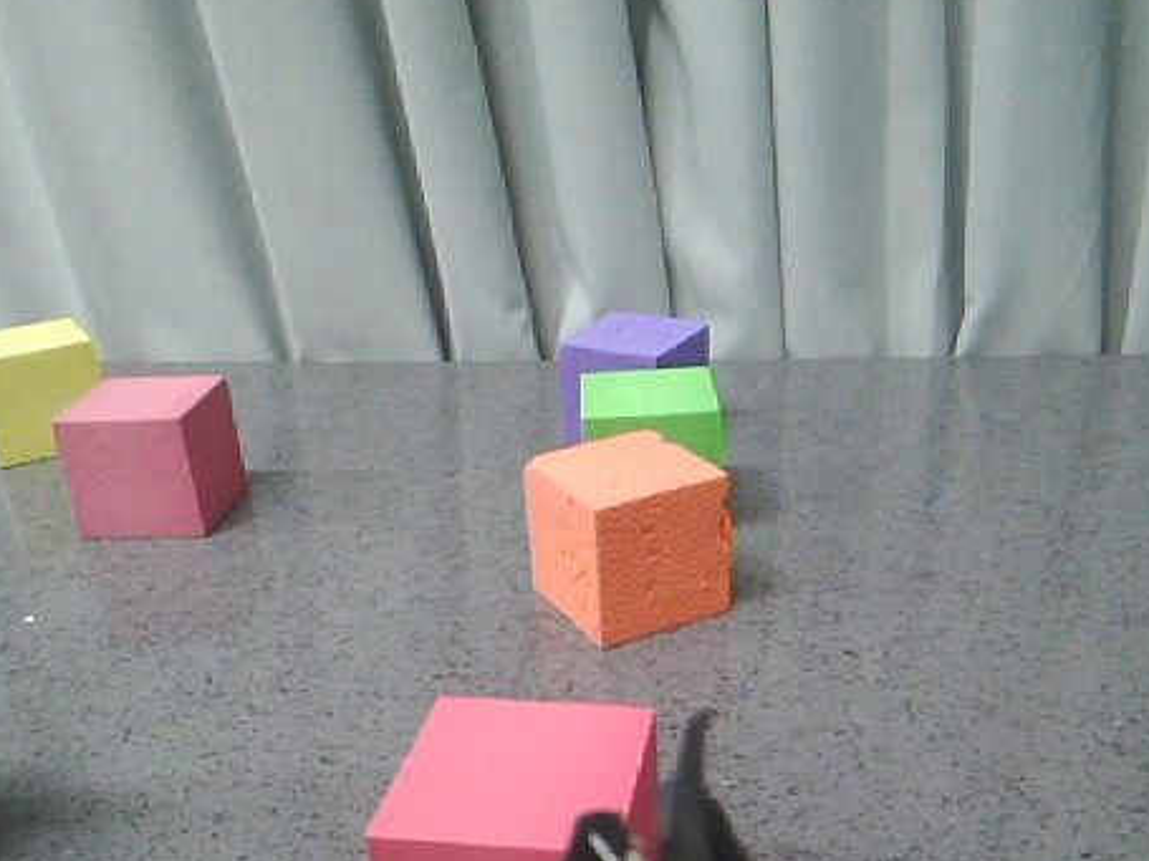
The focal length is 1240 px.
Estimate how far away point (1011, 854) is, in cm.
36.6
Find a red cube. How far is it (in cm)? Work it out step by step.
Pixel: (150, 453)
Edge pixels: (63, 460), (242, 452)
Size in pixels = sqrt((242 - 63)**2 + (460 - 452)**2) = 179 px
Actual size ~ 8.3 cm
Distance = focal length * actual size / size in pixels = 1240 * 8.3 / 179 = 57.5 cm
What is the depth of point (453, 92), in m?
0.732
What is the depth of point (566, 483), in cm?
47.8
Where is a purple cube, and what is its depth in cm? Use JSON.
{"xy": [622, 339], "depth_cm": 64.5}
